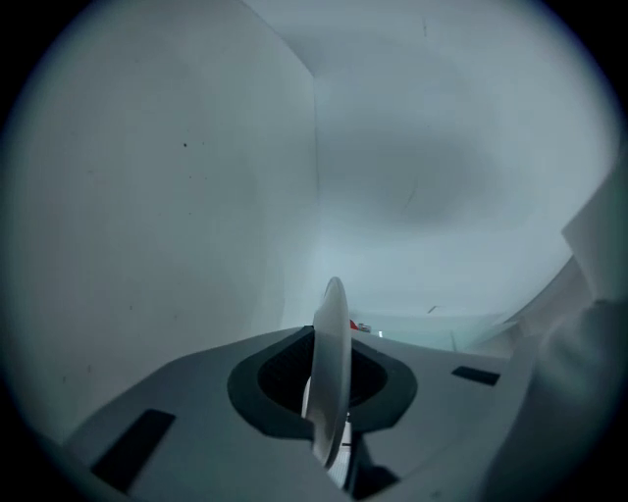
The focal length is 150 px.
Input: In terms of depth, which comes first from the camera: the point at (423, 250) or the point at (419, 142)?
A) the point at (419, 142) B) the point at (423, 250)
Output: A
Input: What's the range from the camera to the point at (368, 305)?
A) 209mm B) 724mm C) 389mm
Output: B
Input: From the camera, how far is the point at (356, 165)?
A) 322mm B) 520mm C) 199mm D) 123mm
Output: A
Input: What's the depth of the point at (402, 326) in this frame?
A) 1697mm B) 794mm
Output: B
Input: Looking at this photo, what's the depth of the point at (448, 284)?
A) 307mm B) 515mm
Output: B
